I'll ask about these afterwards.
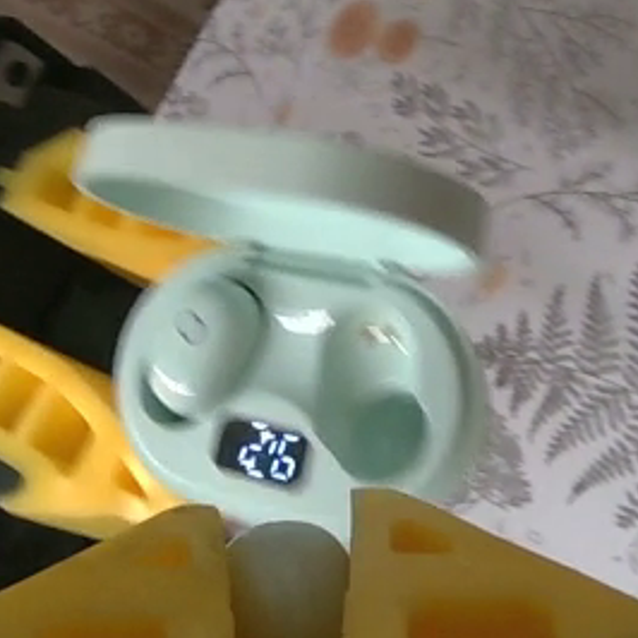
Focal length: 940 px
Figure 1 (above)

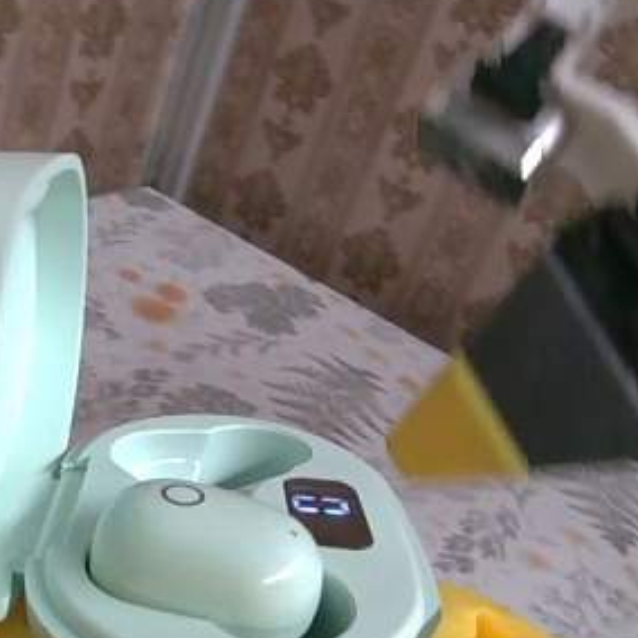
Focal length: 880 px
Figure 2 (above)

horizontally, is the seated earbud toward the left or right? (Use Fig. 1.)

Left

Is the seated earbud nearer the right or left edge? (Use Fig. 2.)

Left

